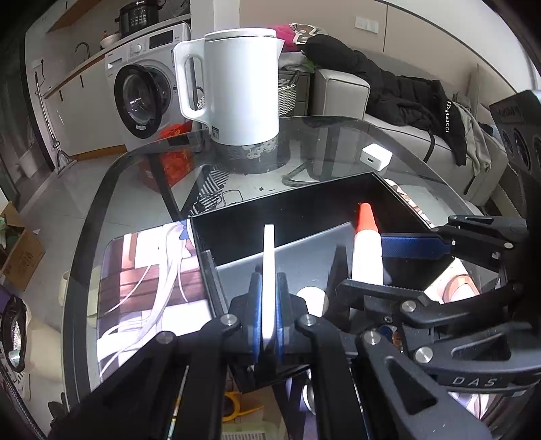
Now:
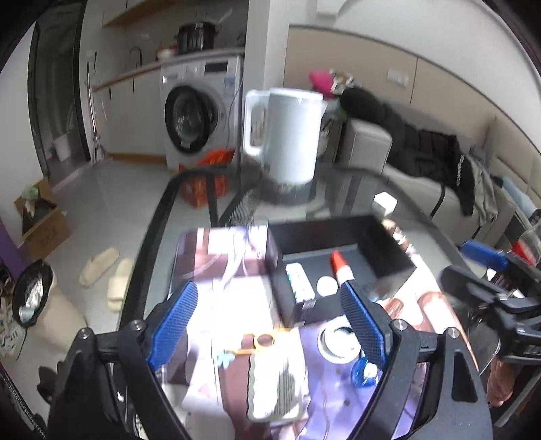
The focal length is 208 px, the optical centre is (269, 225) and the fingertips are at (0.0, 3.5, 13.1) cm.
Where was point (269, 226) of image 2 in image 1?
[192, 221]
